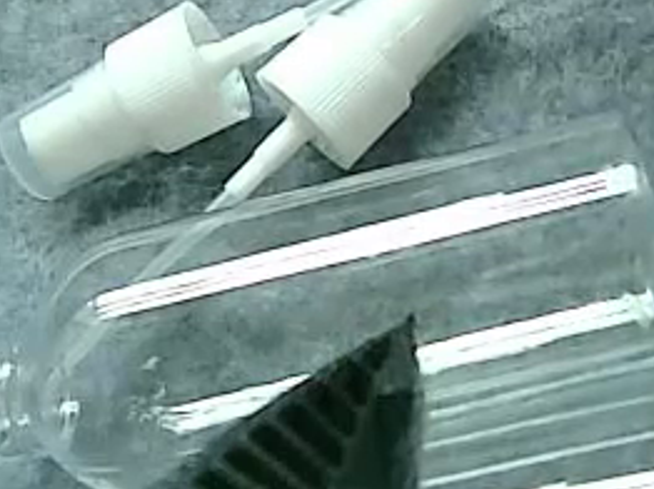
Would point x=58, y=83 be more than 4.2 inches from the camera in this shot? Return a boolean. true
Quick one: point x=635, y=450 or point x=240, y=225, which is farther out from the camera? point x=240, y=225
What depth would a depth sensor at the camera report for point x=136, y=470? about 8 inches
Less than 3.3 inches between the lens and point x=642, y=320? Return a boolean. false
